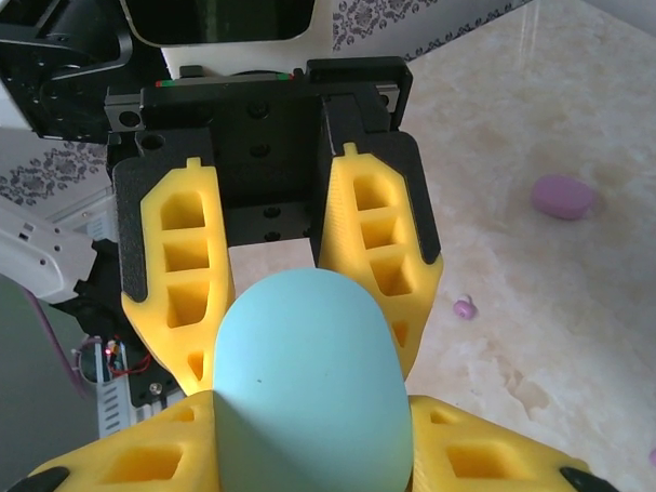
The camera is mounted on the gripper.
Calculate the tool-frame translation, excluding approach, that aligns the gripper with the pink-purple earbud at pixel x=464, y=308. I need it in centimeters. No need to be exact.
right by 16 cm; down by 16 cm
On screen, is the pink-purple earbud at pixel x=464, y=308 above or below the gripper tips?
above
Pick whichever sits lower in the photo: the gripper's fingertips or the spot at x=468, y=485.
the spot at x=468, y=485
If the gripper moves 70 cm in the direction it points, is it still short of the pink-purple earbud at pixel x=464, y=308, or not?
no
